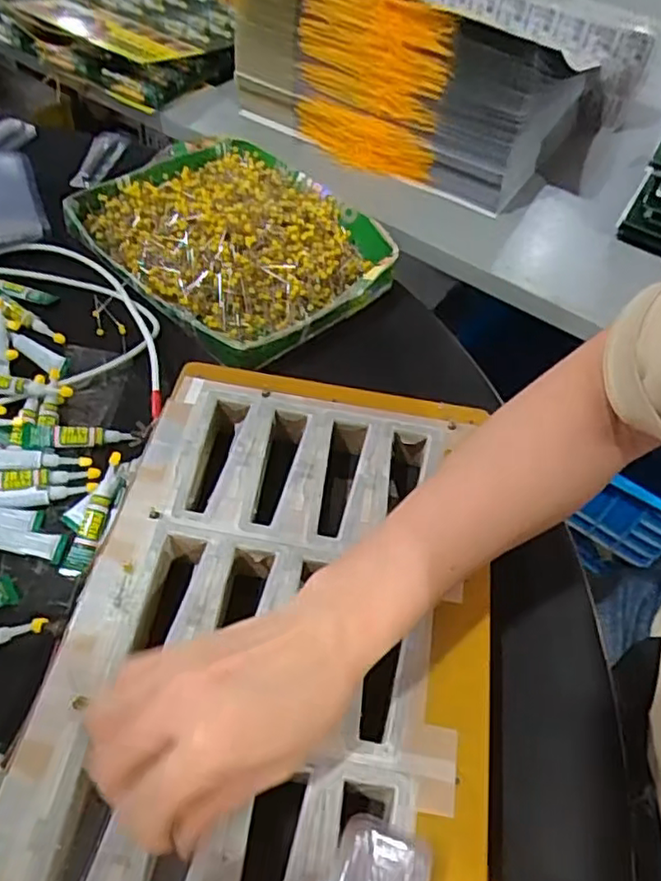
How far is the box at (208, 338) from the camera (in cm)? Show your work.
Edges: (63, 201), (397, 258)
Real size: about 31.3 cm
Size in the image = sqrt((397 - 63)^2 + (258 - 201)^2) = 339 px
Focal length: about 660 px
Depth = focal length * real size / size in the image = 660 * 31.3 / 339 = 60.9 cm
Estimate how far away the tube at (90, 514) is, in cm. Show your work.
Edges: (118, 451), (69, 577)
Real size: about 8.7 cm
Size in the image = sqrt((118 - 69)^2 + (577 - 451)^2) = 135 px
Depth = focal length * real size / size in the image = 660 * 8.7 / 135 = 42.5 cm
